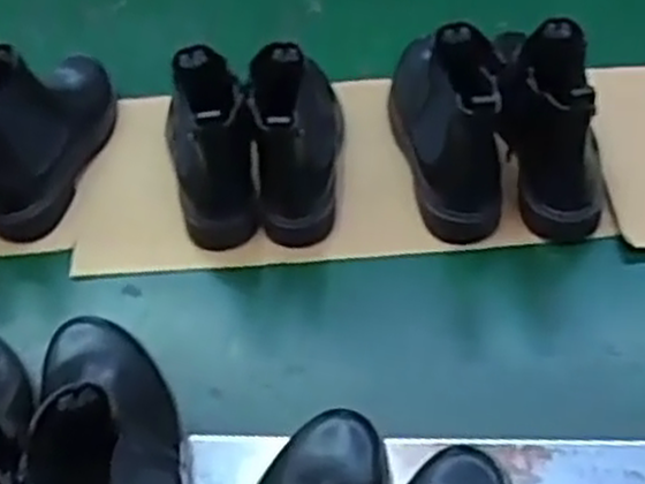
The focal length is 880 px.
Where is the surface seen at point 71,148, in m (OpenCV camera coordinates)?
(-0.258, -0.097, 0.895)

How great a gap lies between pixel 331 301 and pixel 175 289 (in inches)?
5.76

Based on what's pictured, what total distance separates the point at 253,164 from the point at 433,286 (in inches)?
7.89

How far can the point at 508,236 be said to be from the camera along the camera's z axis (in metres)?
0.83

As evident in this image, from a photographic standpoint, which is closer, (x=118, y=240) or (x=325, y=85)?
(x=118, y=240)

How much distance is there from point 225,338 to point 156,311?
2.77 inches

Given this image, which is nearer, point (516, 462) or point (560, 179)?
point (516, 462)

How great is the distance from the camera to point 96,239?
34.04 inches

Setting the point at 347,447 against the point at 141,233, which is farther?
the point at 141,233

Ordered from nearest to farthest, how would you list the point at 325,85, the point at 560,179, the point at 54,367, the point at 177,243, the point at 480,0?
1. the point at 54,367
2. the point at 560,179
3. the point at 177,243
4. the point at 325,85
5. the point at 480,0

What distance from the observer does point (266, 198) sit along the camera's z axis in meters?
0.83

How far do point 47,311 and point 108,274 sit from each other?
0.210 feet

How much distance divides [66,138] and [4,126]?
81 mm

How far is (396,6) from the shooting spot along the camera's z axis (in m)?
1.12

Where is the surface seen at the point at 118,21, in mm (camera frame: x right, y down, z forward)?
(-281, -303, 1182)

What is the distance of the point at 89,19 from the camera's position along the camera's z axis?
3.895 feet

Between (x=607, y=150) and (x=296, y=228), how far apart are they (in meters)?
0.43

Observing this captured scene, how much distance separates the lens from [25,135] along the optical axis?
84.4cm

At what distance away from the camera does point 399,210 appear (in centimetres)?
99.3

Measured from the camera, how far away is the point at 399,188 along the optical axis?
99.1 centimetres

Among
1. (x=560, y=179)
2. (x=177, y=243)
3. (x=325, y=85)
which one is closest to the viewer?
(x=560, y=179)

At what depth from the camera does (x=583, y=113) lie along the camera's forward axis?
0.71 m

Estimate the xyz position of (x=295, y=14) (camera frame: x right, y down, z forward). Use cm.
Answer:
(-3.5, -29.8, 112.7)
